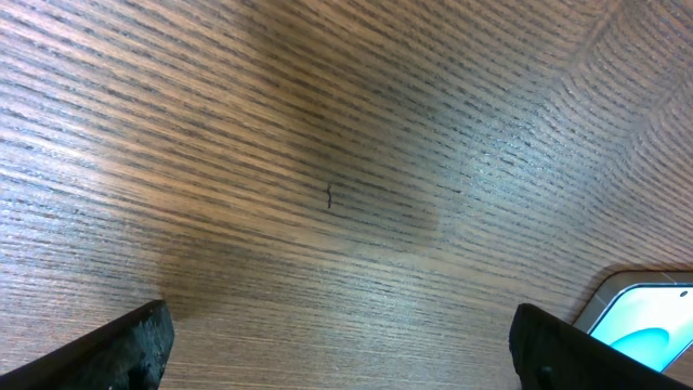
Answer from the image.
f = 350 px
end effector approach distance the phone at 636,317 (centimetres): 3.7
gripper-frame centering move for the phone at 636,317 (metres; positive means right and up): [+0.121, -0.037]
